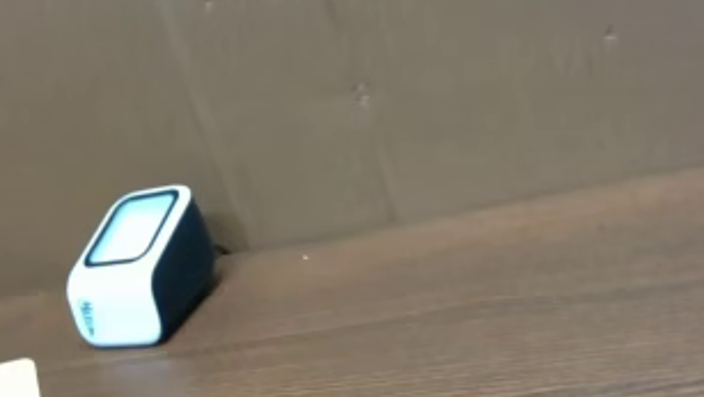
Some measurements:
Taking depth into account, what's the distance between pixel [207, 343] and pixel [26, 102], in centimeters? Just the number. 32.4
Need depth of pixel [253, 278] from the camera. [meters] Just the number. 0.642
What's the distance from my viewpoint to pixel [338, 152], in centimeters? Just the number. 64.8
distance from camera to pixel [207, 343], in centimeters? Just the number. 55.6
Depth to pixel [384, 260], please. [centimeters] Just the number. 59.8
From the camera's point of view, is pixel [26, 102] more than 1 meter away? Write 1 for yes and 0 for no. 0
